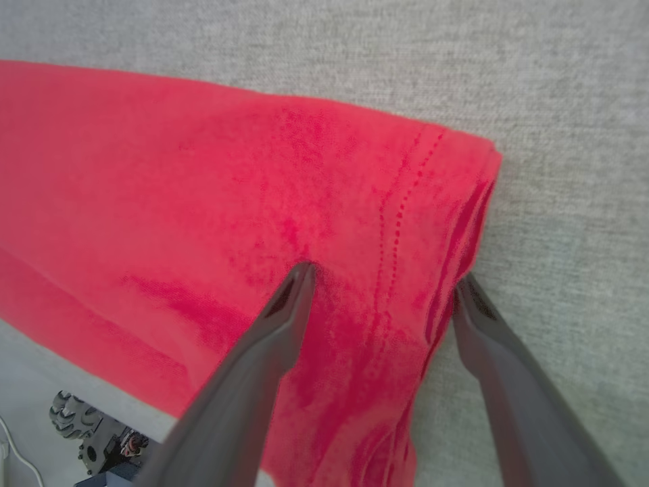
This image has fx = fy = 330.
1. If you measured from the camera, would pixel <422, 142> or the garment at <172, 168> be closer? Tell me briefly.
Between pixel <422, 142> and the garment at <172, 168>, the one more in the foreground is pixel <422, 142>.
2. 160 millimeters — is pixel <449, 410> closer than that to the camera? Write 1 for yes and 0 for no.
1
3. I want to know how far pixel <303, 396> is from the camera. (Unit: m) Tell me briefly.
Relative to the camera, pixel <303, 396> sits at a depth of 0.111 meters.
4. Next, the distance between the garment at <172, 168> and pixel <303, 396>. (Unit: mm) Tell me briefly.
The distance separating the garment at <172, 168> and pixel <303, 396> is roughly 93 millimeters.
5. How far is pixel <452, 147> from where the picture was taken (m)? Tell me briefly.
In camera coordinates, pixel <452, 147> has a depth of 0.081 meters.
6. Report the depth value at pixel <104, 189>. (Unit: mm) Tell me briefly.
Pixel <104, 189> is at a depth of 145 millimeters.
